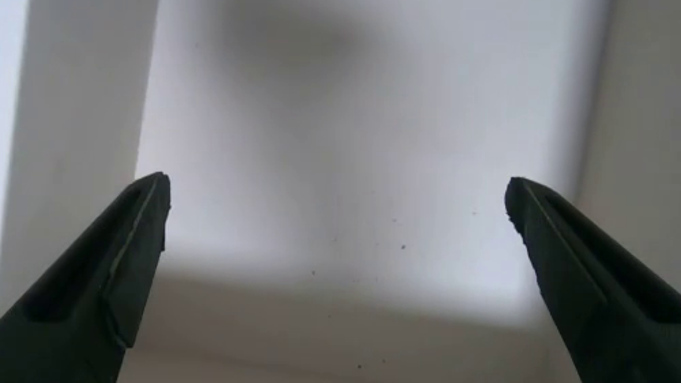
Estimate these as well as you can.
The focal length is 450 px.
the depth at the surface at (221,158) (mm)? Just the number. 319
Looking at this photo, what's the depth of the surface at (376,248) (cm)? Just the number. 32.8
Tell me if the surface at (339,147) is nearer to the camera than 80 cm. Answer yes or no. yes
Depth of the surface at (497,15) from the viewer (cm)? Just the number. 31.5
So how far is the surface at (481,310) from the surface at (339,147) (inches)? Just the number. 6.2
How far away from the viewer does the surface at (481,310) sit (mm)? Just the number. 333
